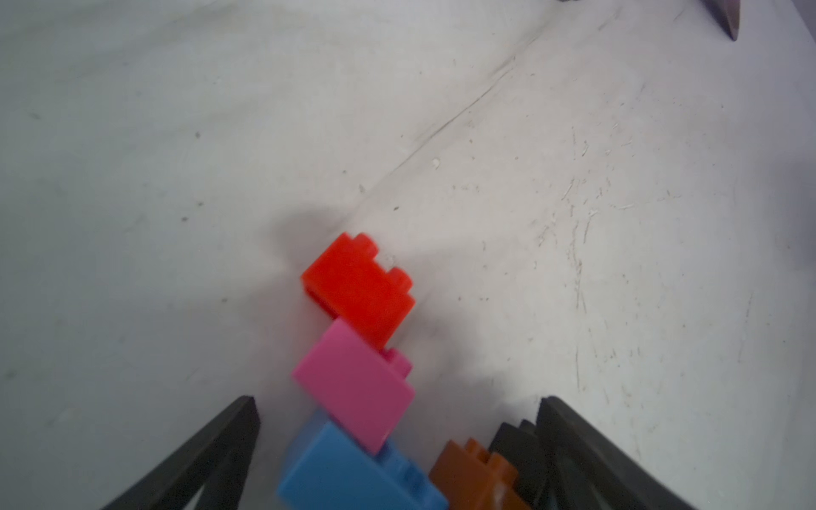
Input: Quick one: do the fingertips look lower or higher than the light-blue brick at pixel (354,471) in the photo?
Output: In the photo, the fingertips appear higher than the light-blue brick at pixel (354,471).
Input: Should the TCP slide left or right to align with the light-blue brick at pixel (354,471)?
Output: Looks like left.
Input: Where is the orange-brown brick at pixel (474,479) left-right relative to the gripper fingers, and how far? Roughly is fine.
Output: Estimate: 1 in right.
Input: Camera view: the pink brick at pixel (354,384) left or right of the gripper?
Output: Left for the pink brick at pixel (354,384).
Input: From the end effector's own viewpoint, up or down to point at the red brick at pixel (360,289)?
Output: Go up.
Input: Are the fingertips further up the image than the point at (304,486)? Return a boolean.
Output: True.
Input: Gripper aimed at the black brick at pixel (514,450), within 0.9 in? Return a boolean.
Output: false
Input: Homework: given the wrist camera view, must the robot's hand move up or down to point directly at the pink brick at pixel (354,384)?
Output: Up in the wrist-cam view.
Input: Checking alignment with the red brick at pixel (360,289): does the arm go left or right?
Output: Looks like left.
